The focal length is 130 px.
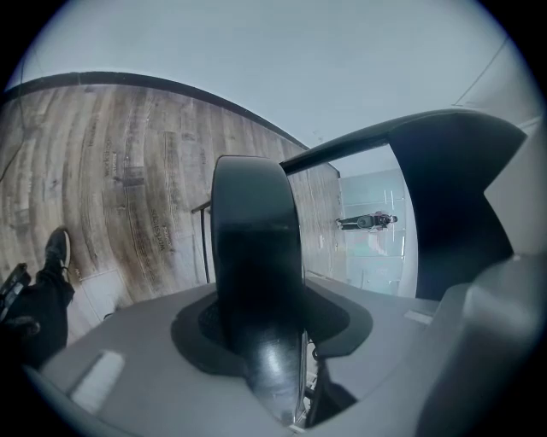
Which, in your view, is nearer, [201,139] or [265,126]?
[201,139]

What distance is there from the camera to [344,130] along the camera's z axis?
132.2cm

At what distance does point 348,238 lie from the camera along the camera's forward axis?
416.0 cm

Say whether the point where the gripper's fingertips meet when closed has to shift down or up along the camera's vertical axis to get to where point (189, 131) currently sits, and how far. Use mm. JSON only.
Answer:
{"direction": "up", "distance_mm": 522}

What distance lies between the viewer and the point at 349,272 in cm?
415.0

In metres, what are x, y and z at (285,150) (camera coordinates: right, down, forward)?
(0.159, -0.759, 1.416)

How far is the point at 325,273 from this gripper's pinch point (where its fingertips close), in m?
2.683

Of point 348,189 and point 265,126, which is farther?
point 348,189

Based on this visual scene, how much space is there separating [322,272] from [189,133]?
2618 millimetres

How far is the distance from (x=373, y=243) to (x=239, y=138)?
15.873 ft

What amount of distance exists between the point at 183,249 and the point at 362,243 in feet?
16.143

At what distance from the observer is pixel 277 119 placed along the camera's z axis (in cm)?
103.1

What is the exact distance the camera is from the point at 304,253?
163.8cm

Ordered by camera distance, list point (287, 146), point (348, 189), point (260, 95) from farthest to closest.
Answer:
point (348, 189), point (287, 146), point (260, 95)

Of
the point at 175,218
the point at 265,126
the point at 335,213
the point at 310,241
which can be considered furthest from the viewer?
the point at 335,213

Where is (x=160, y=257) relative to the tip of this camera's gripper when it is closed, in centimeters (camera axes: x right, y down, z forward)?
(-50.1, 13.2, 34.0)

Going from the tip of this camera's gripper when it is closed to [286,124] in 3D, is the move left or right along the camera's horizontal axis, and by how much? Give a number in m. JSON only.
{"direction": "right", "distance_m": 0.137}

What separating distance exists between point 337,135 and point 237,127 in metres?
1.350

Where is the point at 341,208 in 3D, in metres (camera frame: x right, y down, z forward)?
(2.376, -0.229, 4.136)

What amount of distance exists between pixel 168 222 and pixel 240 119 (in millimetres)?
900

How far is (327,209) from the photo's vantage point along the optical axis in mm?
2695

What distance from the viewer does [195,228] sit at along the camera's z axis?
59.8 cm

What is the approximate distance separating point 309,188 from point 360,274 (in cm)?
413.6

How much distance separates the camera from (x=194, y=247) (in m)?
0.584

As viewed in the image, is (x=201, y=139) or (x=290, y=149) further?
(x=290, y=149)

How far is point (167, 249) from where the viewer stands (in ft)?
1.579

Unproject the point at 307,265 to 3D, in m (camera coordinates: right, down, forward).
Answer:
(0.481, 0.700, 1.683)
